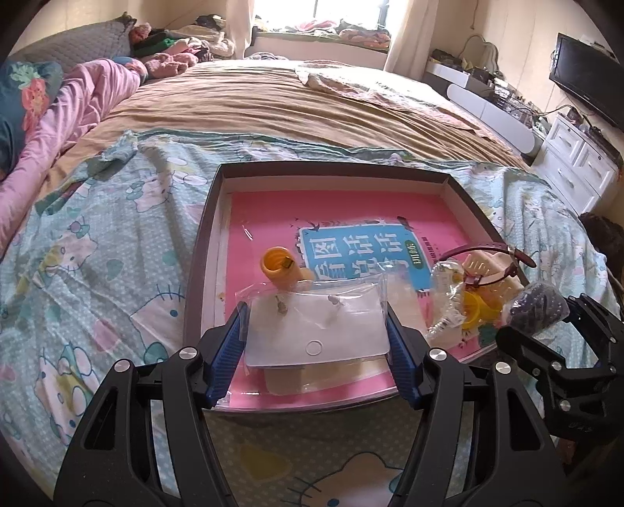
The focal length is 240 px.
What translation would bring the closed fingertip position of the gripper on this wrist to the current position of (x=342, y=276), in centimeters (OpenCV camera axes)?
(2.5, -1.2, 6.4)

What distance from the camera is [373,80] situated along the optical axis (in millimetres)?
893

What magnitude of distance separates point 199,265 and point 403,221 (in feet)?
0.691

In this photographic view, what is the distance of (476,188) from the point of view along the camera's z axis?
1.100 ft

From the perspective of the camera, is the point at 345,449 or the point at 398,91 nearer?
the point at 345,449

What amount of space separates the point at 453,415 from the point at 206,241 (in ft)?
0.605

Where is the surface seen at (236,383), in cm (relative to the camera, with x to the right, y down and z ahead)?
(-4.8, 8.6, 13.1)

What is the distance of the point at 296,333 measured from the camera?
0.320ft

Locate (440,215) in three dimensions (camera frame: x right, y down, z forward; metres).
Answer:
(0.164, -0.043, 0.274)

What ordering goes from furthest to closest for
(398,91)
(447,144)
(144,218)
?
(398,91) → (447,144) → (144,218)

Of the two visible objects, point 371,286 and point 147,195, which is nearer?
point 371,286

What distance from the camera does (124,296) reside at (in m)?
0.157

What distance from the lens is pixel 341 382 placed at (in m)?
0.141

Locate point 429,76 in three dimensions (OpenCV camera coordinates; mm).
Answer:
(1269, -1865, 1863)

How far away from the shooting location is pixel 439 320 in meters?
0.158

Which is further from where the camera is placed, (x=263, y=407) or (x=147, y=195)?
(x=147, y=195)

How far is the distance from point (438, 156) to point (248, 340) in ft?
1.563

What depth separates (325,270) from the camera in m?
0.198

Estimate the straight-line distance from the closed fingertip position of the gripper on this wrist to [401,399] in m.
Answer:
0.094

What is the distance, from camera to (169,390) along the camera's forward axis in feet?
0.172

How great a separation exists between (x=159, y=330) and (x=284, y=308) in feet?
0.374

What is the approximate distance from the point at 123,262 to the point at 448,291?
0.290m

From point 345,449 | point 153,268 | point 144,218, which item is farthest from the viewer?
point 144,218

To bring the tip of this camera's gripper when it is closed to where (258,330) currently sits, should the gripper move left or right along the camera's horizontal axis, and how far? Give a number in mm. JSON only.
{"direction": "left", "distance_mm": 23}

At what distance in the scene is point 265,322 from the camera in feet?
0.336

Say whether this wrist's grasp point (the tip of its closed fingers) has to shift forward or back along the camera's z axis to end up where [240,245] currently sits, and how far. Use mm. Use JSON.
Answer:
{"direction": "forward", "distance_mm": 77}

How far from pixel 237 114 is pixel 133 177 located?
10.43 inches
